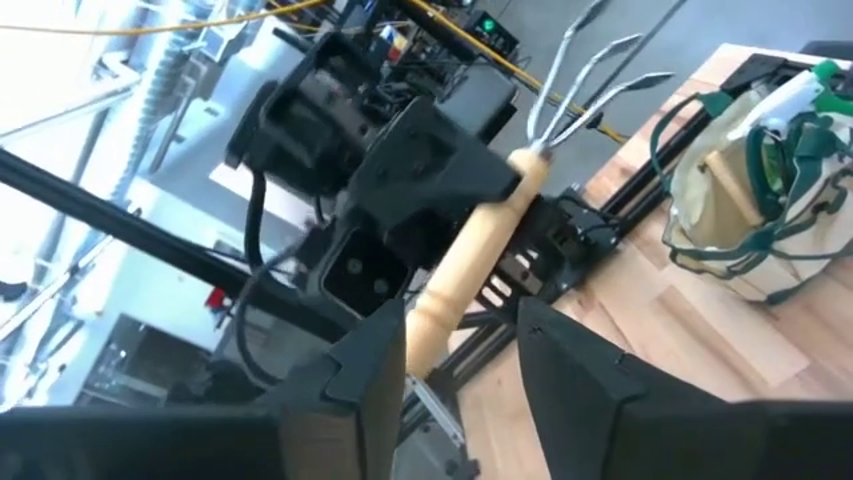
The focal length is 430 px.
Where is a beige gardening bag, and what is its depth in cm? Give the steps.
Location: (740, 180)
Opposite edges: (752, 92), (752, 299)
Size in the image = 299 − 92 = 207 px
Actual size ≈ 21.7 cm
Distance from the camera = focal length × actual size ÷ size in the image = 430 × 21.7 ÷ 207 = 45.1 cm
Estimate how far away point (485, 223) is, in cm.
15.7
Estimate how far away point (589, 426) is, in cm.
7.0
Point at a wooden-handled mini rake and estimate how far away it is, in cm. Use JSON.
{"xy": [496, 227], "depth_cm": 15.7}
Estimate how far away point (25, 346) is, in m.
4.08
